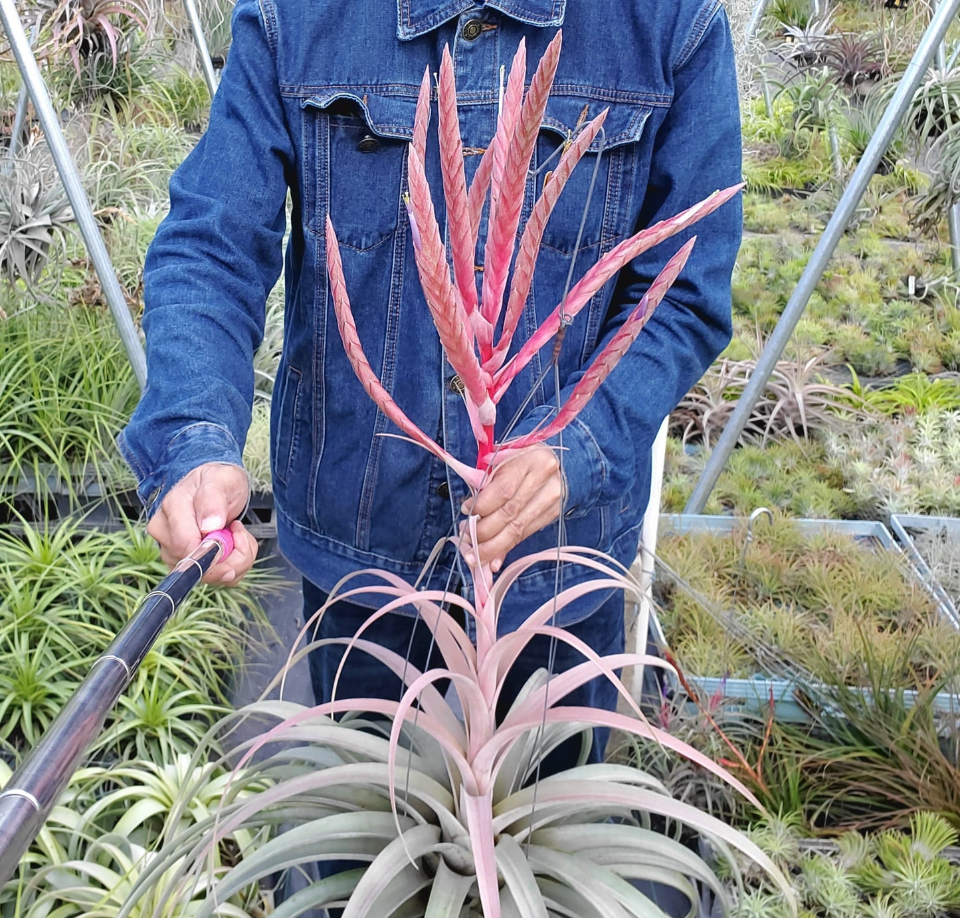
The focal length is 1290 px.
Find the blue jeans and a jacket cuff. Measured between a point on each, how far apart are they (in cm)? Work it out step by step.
Blue jeans: at (422, 658), depth ~ 186.9 cm
Jacket cuff: at (179, 459), depth ~ 138.7 cm
Gap across the image ~ 37.3 cm
Depth gap = 186.9 - 138.7 = 48.2 cm
Total distance = sqrt(gap across the image**2 + depth gap**2) = sqrt(37.3**2 + 48.2**2) = 60.9 cm
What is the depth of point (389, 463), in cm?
169.4
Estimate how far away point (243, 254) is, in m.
1.605
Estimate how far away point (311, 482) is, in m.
1.757
